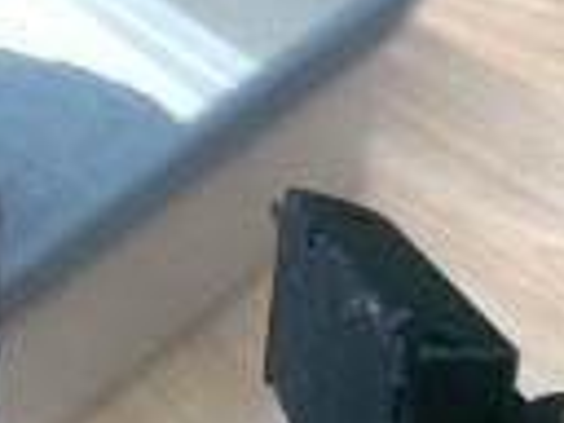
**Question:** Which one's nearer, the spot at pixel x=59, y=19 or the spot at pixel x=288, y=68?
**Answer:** the spot at pixel x=288, y=68

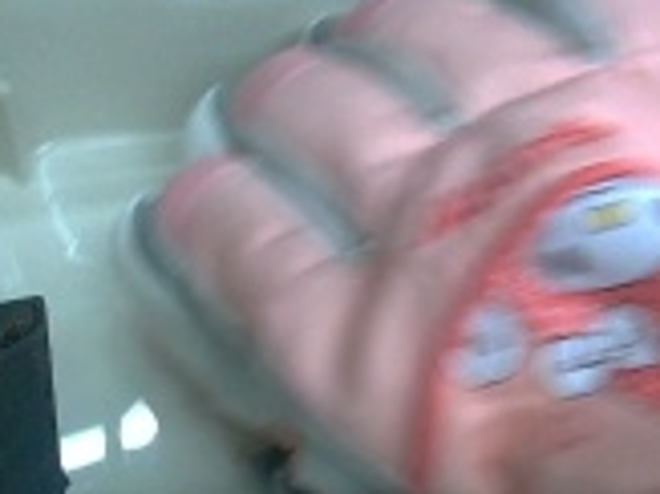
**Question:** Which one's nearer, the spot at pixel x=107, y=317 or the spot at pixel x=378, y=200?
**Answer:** the spot at pixel x=378, y=200

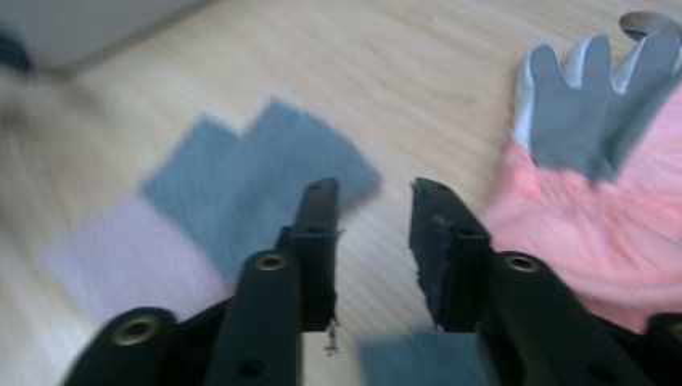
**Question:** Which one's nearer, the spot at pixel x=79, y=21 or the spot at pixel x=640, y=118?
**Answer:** the spot at pixel x=640, y=118

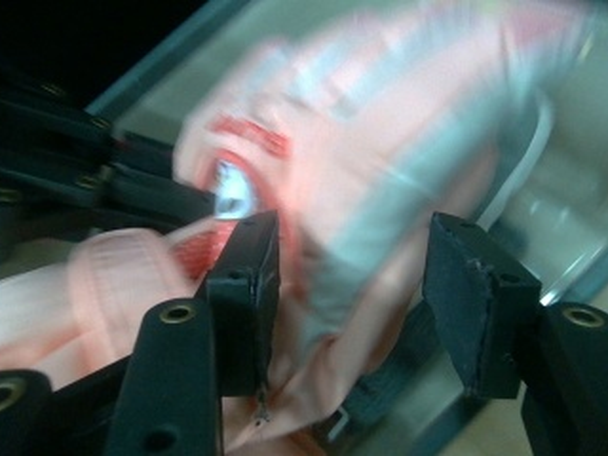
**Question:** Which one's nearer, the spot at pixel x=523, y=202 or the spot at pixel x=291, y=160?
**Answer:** the spot at pixel x=291, y=160

